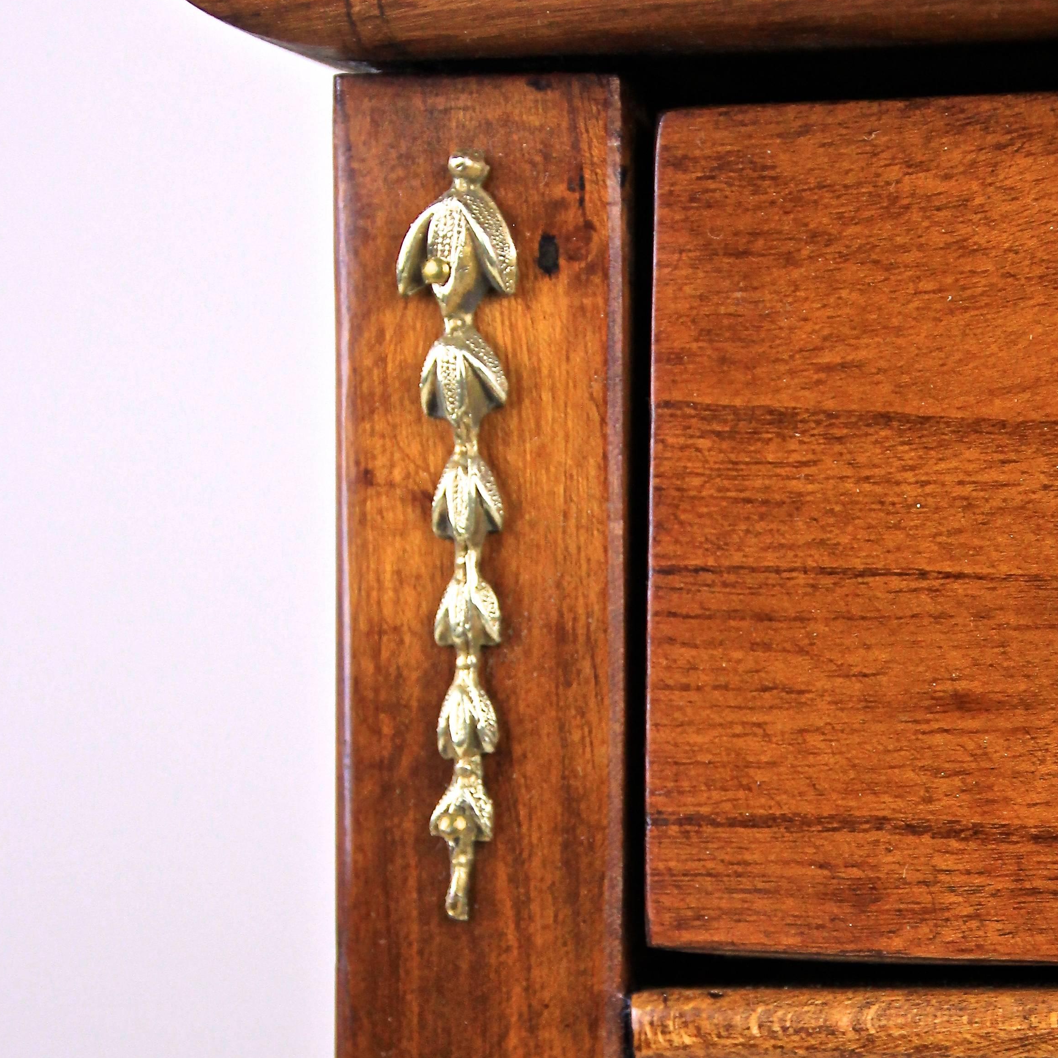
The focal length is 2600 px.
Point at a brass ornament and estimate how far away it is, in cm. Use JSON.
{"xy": [468, 487], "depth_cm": 48.7}
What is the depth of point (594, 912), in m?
0.486
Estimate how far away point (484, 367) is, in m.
0.486
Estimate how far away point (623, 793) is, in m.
0.488
